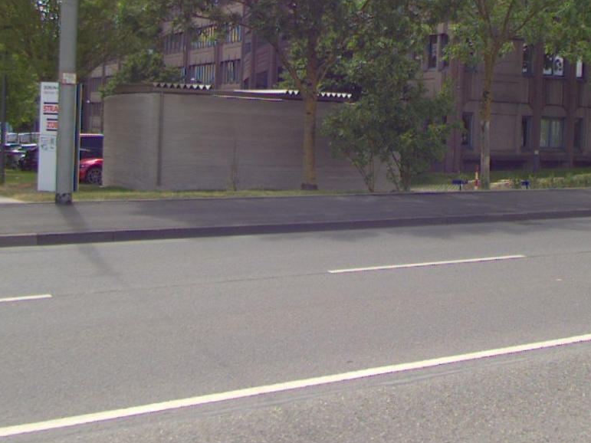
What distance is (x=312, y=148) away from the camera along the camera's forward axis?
64.1ft

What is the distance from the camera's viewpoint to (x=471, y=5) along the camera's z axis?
17.9m

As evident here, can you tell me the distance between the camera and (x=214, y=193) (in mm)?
14434

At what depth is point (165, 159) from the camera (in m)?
17.6

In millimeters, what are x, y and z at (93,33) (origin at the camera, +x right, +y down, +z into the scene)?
(-4718, -4225, 17398)

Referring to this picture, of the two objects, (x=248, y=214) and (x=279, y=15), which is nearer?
(x=248, y=214)

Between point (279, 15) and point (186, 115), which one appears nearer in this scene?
point (279, 15)

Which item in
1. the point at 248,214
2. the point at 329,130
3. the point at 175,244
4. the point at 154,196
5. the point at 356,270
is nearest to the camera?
the point at 356,270

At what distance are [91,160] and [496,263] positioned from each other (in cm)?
1890

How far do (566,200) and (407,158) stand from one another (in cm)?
399

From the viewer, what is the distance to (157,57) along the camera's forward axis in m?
62.0

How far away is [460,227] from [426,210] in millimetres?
1186

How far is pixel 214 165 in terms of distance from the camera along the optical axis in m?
18.3

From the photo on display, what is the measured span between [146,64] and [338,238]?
2039 inches

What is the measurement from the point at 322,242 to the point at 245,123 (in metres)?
8.74

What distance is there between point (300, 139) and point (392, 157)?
234 centimetres

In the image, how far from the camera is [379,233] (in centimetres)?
1126

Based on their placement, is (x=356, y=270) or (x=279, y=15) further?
(x=279, y=15)

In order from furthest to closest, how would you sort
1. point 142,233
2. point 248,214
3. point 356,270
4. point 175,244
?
point 248,214 > point 142,233 > point 175,244 > point 356,270

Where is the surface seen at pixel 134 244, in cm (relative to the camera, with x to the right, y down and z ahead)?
(-208, 28, 986)

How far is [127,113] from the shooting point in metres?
18.6

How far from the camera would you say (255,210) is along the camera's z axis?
12.5 meters

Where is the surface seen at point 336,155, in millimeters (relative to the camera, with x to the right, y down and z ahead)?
(1074, -1668, 19964)
